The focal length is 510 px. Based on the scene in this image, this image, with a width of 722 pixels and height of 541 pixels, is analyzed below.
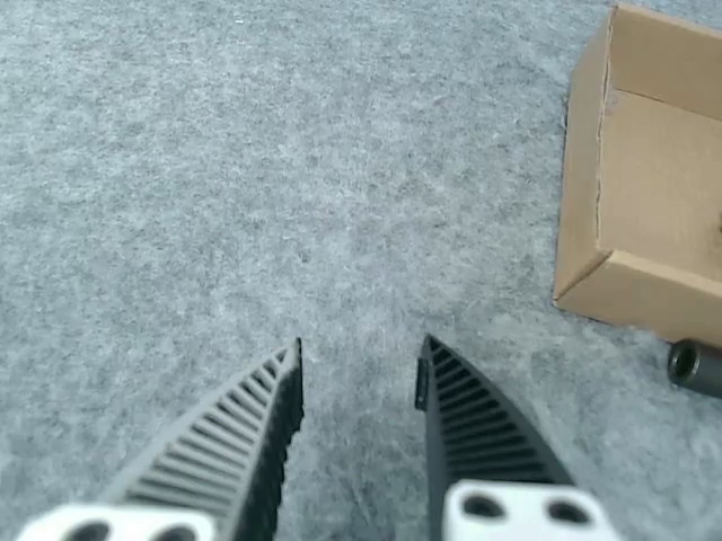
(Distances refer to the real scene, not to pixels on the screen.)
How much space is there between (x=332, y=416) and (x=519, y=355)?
80mm

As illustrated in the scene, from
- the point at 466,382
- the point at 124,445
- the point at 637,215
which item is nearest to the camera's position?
the point at 466,382

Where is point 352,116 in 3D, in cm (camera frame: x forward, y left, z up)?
(25.9, 0.5, 8.1)

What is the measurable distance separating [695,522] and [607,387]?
54 millimetres

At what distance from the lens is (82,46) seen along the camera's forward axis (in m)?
0.27

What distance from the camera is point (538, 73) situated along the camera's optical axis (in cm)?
28.5

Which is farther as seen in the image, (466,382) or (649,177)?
(649,177)

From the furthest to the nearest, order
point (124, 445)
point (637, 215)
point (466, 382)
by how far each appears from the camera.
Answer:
point (637, 215) > point (124, 445) > point (466, 382)

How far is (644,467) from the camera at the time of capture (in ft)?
0.61

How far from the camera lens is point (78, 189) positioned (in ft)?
0.74

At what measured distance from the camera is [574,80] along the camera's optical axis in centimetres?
28.1

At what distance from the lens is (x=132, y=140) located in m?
0.24

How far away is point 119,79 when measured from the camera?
0.844 feet

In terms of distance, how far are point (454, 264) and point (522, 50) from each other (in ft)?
0.50

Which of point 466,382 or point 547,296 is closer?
point 466,382

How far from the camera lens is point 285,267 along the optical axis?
217 millimetres

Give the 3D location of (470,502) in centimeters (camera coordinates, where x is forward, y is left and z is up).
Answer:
(7.9, -1.7, -3.5)

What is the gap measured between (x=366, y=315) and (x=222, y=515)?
13.6 cm

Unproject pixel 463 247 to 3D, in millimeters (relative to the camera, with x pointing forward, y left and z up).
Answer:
(230, -46, 13)

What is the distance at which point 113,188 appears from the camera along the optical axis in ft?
0.75

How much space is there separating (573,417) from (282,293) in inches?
4.90

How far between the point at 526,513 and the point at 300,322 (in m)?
0.14

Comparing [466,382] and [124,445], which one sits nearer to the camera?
[466,382]
